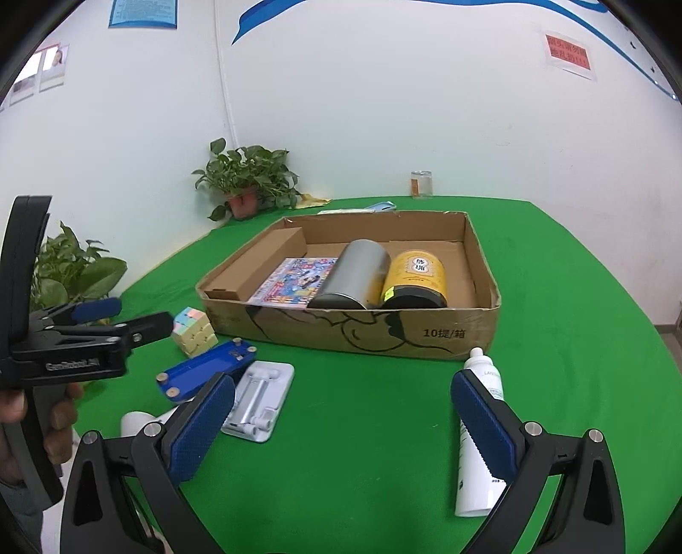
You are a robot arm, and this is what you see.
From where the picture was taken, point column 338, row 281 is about 0.33m away.
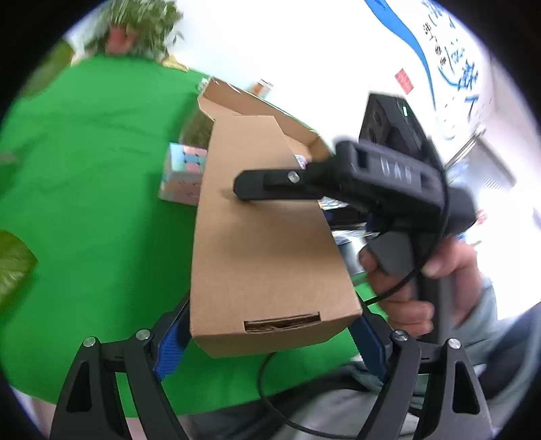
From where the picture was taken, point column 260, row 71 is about 0.84m away.
